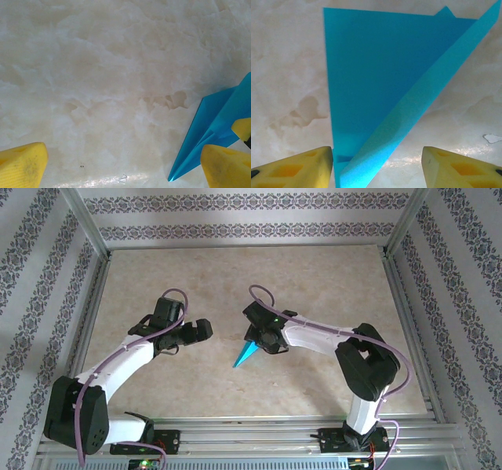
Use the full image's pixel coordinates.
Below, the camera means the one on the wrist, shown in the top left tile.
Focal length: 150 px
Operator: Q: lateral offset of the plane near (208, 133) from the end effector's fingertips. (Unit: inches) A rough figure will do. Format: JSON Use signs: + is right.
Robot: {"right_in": 5}
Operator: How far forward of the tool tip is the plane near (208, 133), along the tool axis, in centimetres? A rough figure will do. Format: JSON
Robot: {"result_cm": 11}
